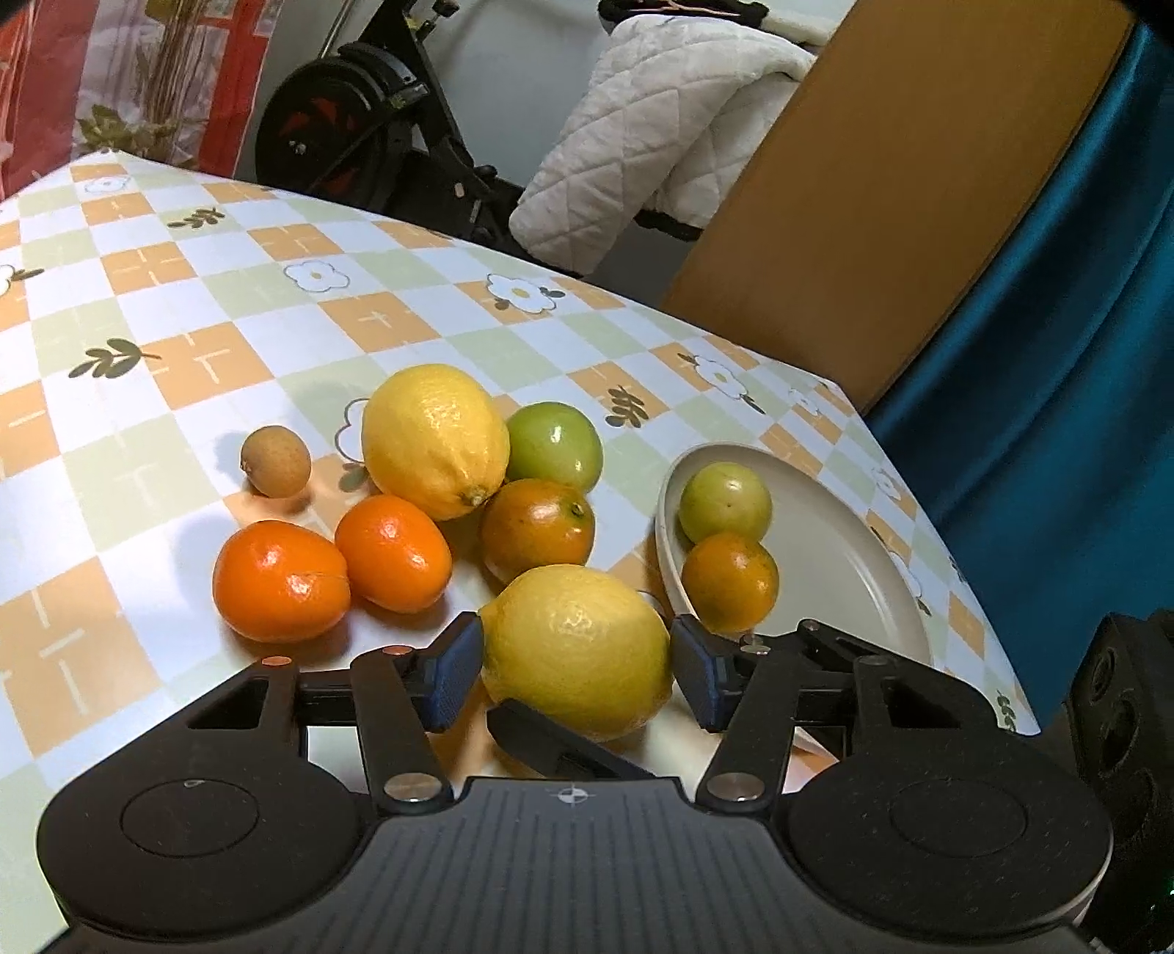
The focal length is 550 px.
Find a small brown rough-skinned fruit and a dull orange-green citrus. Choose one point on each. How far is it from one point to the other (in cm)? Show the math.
Small brown rough-skinned fruit: pixel (274, 463), depth ~ 17.7 cm
Dull orange-green citrus: pixel (538, 529), depth ~ 19.2 cm
Offset in the image plane ~ 9.8 cm
Depth offset = 19.2 - 17.7 = 1.5 cm
Straight-line distance = sqrt(offset in the image plane**2 + depth offset**2) = sqrt(9.8**2 + 1.5**2) = 9.9 cm
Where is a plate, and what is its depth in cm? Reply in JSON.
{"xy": [844, 558], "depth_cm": 32.5}
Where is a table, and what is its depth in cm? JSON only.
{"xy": [183, 309], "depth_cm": 22.6}
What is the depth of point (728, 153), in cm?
68.1
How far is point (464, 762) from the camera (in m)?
0.159
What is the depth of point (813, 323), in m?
0.625
